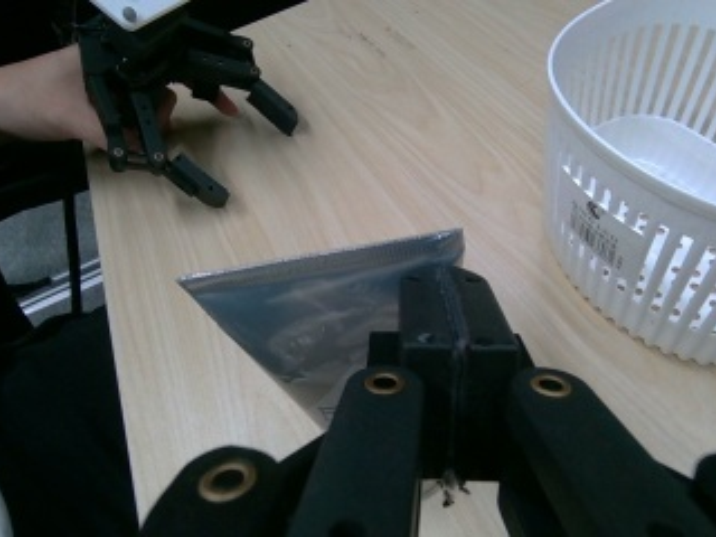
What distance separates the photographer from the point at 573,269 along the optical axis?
0.232 metres

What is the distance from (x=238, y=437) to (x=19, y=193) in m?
0.302

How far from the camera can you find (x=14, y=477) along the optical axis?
325 mm

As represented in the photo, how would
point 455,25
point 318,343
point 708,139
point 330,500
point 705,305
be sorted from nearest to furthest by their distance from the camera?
point 330,500 < point 318,343 < point 705,305 < point 708,139 < point 455,25

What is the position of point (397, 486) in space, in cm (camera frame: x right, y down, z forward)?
(0.4, 2.4, 5.3)

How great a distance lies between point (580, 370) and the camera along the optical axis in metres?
0.219

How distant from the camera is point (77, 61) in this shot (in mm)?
336

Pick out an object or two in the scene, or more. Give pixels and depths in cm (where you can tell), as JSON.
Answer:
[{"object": "basket", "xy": [701, 269]}, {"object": "pouch", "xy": [298, 303], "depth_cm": 9.4}]

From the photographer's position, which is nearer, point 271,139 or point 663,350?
point 663,350

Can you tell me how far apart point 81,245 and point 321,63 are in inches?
44.68

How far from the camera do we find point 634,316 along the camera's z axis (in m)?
0.207

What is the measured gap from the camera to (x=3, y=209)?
0.406 m

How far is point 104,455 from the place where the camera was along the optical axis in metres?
0.328

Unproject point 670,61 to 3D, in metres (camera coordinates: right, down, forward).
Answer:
(0.161, -0.107, 0.239)

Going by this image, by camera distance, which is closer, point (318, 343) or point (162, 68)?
point (318, 343)

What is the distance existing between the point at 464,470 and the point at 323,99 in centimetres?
36.7

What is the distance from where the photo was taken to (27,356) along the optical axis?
1.270 ft

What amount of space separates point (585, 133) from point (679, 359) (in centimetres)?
11.9
